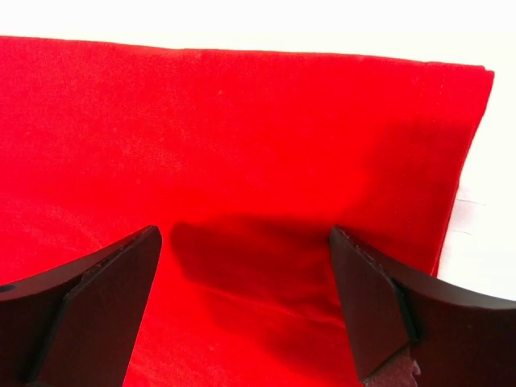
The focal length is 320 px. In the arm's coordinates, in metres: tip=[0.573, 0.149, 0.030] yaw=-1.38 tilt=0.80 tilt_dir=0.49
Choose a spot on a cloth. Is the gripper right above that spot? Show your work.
Cloth: pixel (244, 152)
Going straight down, the gripper lands at: (248, 230)
Gap right in the picture: about -0.002 m
Gap up in the picture: about 0.038 m
Picture right, in the arm's axes = (cos(yaw), sin(yaw)) = (cos(-1.38), sin(-1.38)) = (0.190, -0.982)
Picture up, in the arm's axes = (-sin(yaw), cos(yaw)) = (0.982, 0.190)
Move = gap right * picture right + gap up * picture up = -0.002 * (0.190, -0.982) + 0.038 * (0.982, 0.190) = (0.037, 0.009) m
New position = tip + move = (0.573, 0.149) + (0.037, 0.009) = (0.610, 0.158) m
Length of the move = sqrt(0.037^2 + 0.009^2) = 0.038 m
Lined up (within 0.02 m)? 0.038 >= 0.02, so no
